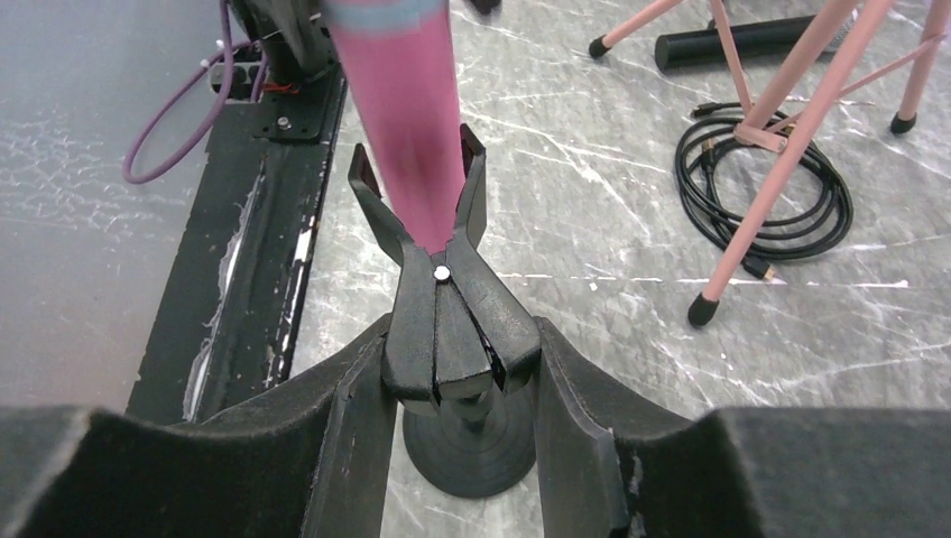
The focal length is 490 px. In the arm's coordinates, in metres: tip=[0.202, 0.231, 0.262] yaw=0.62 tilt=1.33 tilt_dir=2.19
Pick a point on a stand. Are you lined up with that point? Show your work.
Stand: pixel (754, 133)
Where the gripper would land if it went straight down: (465, 327)
Gap right in the image ≈ 0.229 m
Gap up in the image ≈ 0.227 m
Image right, in the arm's axes = (cos(yaw), sin(yaw)) = (cos(0.62), sin(0.62)) = (0.814, 0.581)
Image up, in the arm's axes = (-sin(yaw), cos(yaw)) = (-0.581, 0.814)
Move = gap right × image right + gap up × image up = 0.229 × (0.814, 0.581) + 0.227 × (-0.581, 0.814) = (0.055, 0.318) m
Target = tip + move = (0.202, 0.231) + (0.055, 0.318) = (0.257, 0.549) m
Length of the move = √(0.055² + 0.318²) = 0.323 m
Lined up (within 0.02 m)? 0.323 ≥ 0.02, so no
